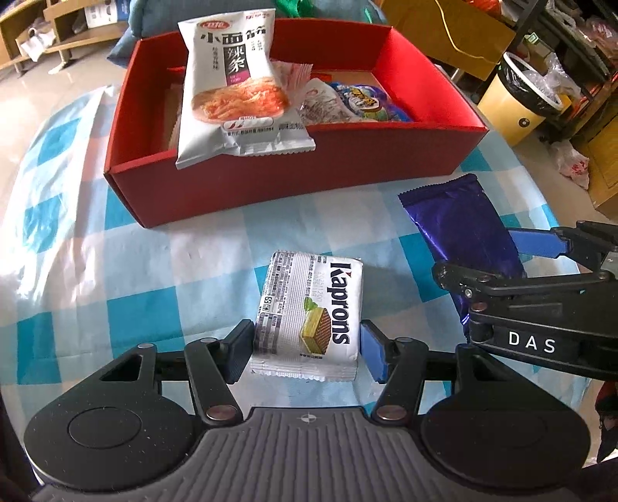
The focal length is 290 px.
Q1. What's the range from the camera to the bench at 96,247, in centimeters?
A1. About 18 centimeters.

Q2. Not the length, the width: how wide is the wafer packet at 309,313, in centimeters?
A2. About 5 centimeters.

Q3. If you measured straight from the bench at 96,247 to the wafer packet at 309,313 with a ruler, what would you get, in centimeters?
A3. About 17 centimeters.

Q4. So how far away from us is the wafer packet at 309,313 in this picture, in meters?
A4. About 0.15 meters.

